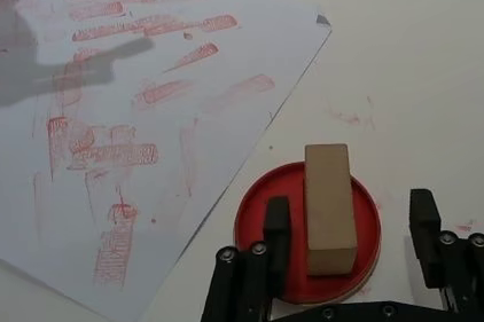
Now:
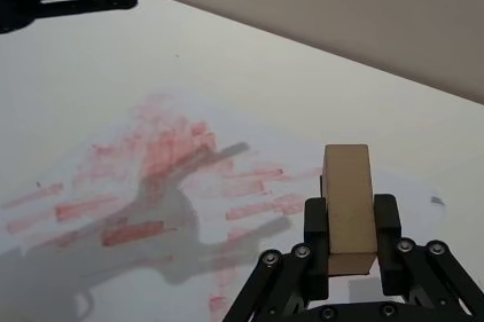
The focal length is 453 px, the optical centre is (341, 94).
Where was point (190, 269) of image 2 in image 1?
[24, 91]
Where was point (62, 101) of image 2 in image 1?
out of view
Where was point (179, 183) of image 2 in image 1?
[14, 4]
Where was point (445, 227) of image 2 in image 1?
[330, 46]
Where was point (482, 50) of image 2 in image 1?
out of view
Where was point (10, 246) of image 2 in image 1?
out of view
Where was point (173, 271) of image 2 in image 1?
[2, 93]
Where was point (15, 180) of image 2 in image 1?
out of view
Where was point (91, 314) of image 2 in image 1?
out of view
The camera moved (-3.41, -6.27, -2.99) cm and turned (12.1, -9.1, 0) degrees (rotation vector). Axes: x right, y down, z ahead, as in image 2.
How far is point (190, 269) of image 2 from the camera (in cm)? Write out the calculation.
Same point in image 1: (24, 91)
Lens distortion: small
With the camera's turn undone = (24, 91) rotated by (-12.1, 9.1, 0) degrees = (116, 184)
Disparity in y = 184 - 269 = -85 px
Pixels from centre = 184 - 94 = 90 px
Depth = (focal length · move down - pixels from centre · move ahead) / disparity = (453 · (-6.27) - 90 · (-2.99)) / (-85) = (-2840.31 - (-269.1)) / (-85) = -2571.21 / (-85) = 30.2 cm
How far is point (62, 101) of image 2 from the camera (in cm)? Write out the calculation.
Same point in image 1: out of view, so can't triangulate
Depth ≈ 42.3 cm
